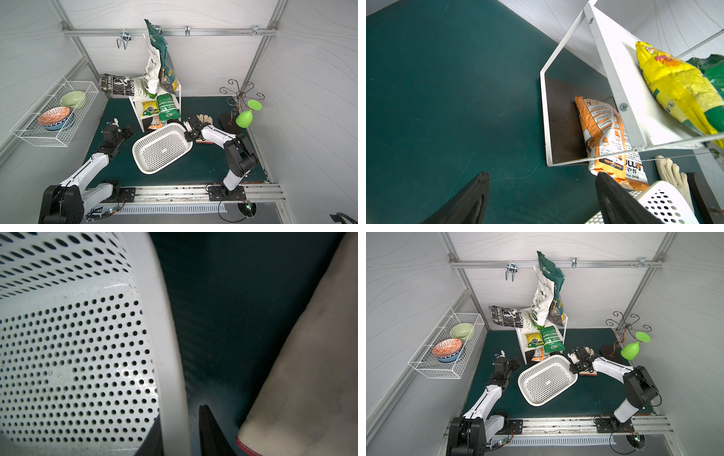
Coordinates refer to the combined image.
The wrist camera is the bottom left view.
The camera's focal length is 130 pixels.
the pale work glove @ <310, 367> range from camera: 111 mm.
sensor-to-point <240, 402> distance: 135 mm.
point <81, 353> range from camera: 154 mm.
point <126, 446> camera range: 146 mm.
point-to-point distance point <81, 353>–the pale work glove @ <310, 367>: 240 mm.
